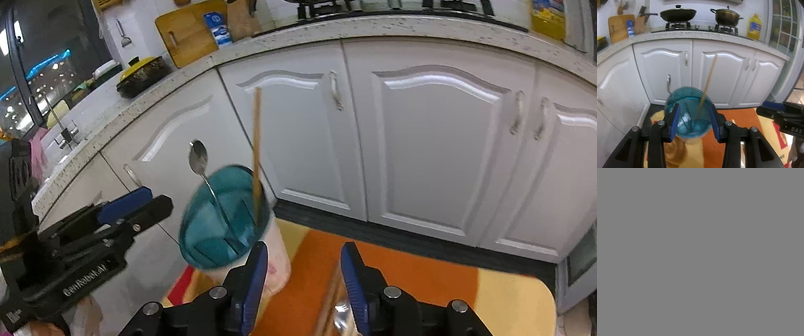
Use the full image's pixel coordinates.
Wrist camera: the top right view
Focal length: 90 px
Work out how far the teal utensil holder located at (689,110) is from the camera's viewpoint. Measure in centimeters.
23.7 centimeters.

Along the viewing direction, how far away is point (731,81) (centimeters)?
69.7 centimeters.

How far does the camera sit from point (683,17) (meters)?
0.573 meters.

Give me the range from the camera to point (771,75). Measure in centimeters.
66.7 centimeters.

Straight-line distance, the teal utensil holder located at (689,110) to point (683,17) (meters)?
0.708 meters.

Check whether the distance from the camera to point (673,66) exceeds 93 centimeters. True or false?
False.

